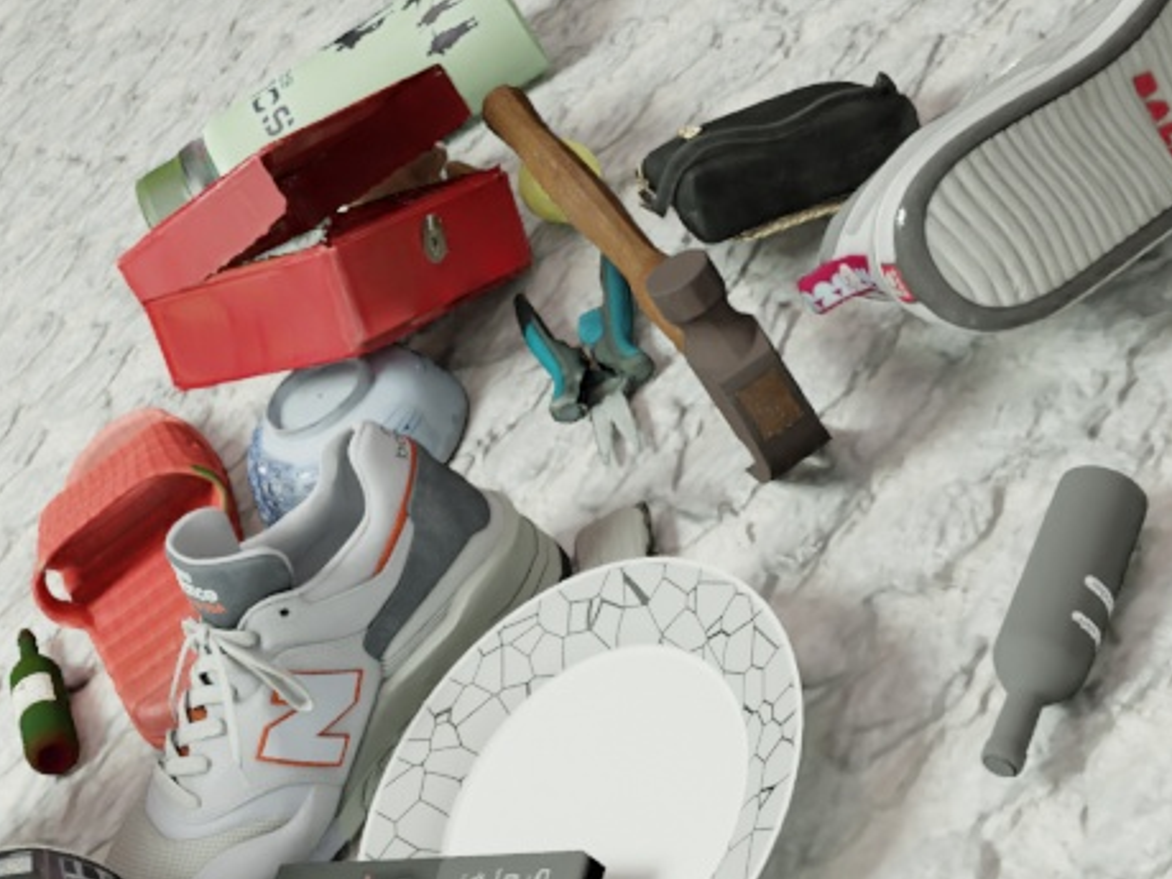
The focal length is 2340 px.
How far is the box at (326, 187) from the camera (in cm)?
109.3
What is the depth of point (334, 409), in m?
1.046
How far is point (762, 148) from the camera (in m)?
0.977
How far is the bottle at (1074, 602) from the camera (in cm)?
74.6
